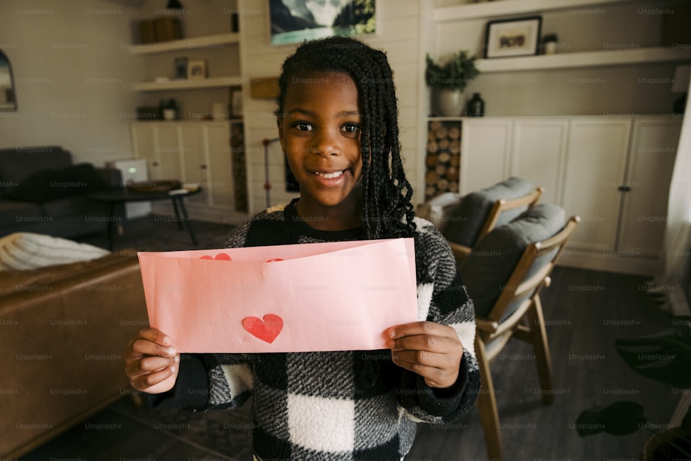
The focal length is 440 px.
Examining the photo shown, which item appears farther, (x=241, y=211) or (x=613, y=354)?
(x=241, y=211)

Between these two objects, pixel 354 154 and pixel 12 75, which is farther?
pixel 12 75

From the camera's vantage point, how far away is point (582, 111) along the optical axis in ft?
12.3

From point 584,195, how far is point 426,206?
1.84 meters

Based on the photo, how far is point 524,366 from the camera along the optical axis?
2.22 metres

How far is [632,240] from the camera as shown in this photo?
345 centimetres

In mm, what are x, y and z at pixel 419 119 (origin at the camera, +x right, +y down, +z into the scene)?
(674, -1004, 3955)

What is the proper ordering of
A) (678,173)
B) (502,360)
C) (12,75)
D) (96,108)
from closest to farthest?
(502,360) < (678,173) < (12,75) < (96,108)

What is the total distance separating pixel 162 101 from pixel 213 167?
1339mm

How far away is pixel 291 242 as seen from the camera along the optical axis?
76 centimetres

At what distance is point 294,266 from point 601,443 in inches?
68.0

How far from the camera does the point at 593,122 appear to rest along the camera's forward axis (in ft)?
11.1

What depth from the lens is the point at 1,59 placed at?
14.9 feet

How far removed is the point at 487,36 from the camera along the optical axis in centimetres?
389

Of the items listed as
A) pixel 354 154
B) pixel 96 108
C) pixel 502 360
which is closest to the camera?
pixel 354 154

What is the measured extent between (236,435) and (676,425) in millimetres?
1545

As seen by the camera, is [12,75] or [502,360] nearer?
[502,360]

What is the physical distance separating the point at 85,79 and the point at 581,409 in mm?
6057

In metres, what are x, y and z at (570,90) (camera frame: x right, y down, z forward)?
(1.95, -1.22, 3.78)

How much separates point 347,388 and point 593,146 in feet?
11.5

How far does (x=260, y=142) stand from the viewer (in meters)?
4.81

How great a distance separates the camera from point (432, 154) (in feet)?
13.6

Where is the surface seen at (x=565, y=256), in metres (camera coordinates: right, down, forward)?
(1.89, 0.22, 3.75)
